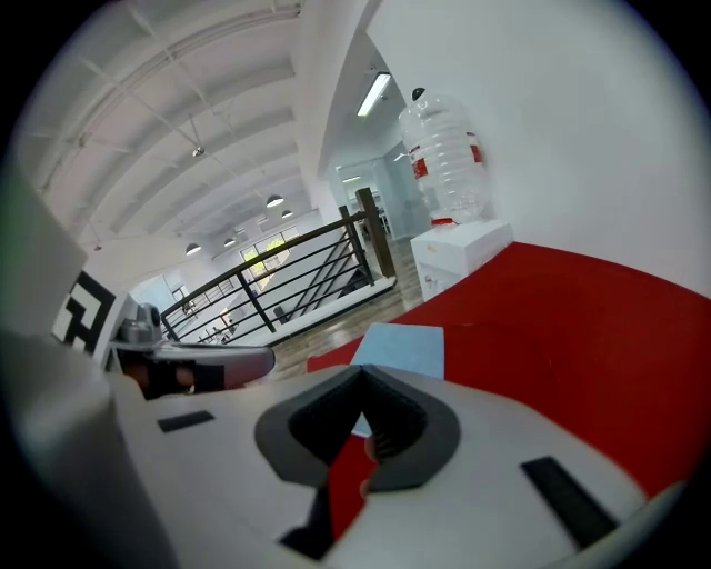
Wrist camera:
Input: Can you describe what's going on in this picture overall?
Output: A fisheye view from a gripper looks over a bright red surface inside a white, open building. The gripper's dark-tipped jaws reach in from the bottom, near a flat light blue item. Farther back are a dispenser by the wall, a railing with dark horizontal bars, and a high ceiling with hanging lamps.
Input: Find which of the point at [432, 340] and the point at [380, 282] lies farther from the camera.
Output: The point at [380, 282]
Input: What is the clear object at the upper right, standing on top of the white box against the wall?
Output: A large plastic water jug
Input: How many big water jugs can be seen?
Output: Just one
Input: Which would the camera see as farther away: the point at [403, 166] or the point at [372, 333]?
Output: The point at [403, 166]
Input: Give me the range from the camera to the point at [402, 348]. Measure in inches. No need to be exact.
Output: 11 inches
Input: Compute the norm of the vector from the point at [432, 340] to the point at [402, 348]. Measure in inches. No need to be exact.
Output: 2 inches
